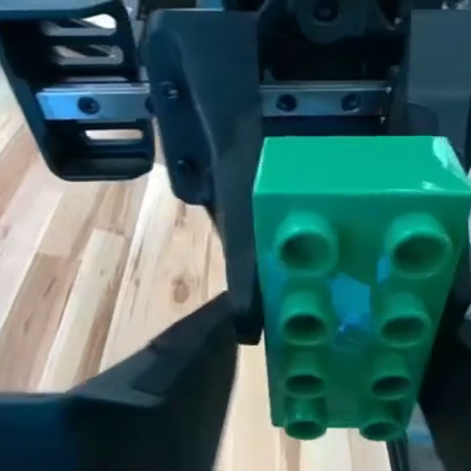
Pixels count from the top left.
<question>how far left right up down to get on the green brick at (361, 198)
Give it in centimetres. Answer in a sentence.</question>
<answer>The gripper is lined up with the green brick once it moves 0.1 cm right and 4.0 cm up.</answer>
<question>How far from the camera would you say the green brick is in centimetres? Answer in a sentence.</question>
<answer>The camera is separated from the green brick by 6.3 cm.</answer>
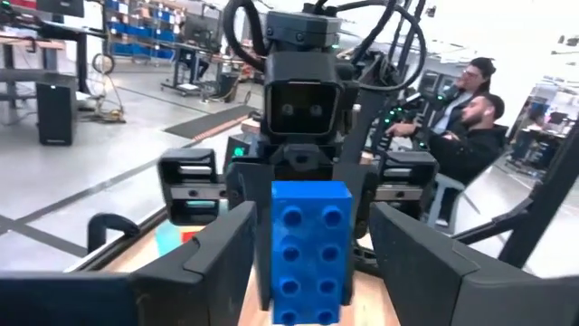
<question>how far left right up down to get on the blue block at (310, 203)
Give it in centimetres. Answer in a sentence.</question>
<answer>The gripper is lined up with the blue block at (310, 203) once it moves 0.3 cm left and 0.6 cm up.</answer>
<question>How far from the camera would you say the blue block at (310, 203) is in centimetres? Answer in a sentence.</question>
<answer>The camera is separated from the blue block at (310, 203) by 10.6 cm.</answer>
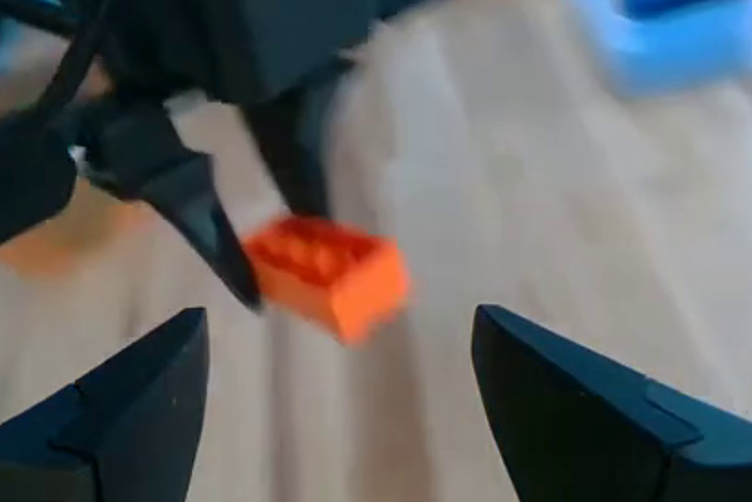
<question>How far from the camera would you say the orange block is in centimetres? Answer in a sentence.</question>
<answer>The camera is separated from the orange block by 21.5 cm.</answer>
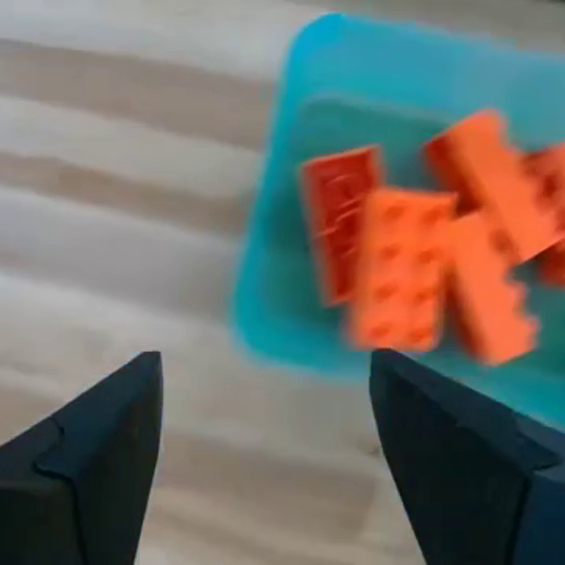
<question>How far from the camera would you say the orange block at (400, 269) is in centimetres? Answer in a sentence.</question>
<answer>The camera is separated from the orange block at (400, 269) by 21.0 cm.</answer>
